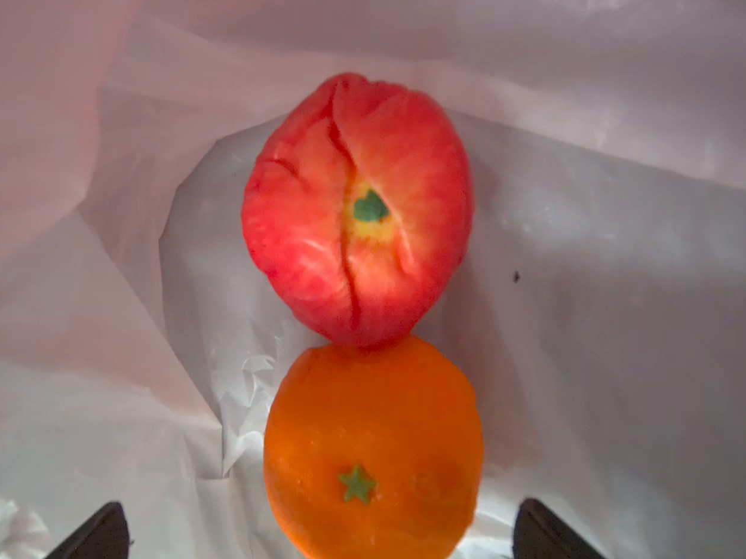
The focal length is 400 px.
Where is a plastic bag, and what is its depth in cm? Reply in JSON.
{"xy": [666, 202], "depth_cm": 13.3}
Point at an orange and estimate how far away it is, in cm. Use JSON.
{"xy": [372, 444], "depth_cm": 10.9}
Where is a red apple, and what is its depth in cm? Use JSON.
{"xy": [360, 192], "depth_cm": 10.7}
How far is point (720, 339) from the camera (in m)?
0.128
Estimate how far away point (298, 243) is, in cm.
11.1
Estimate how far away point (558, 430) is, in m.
0.142
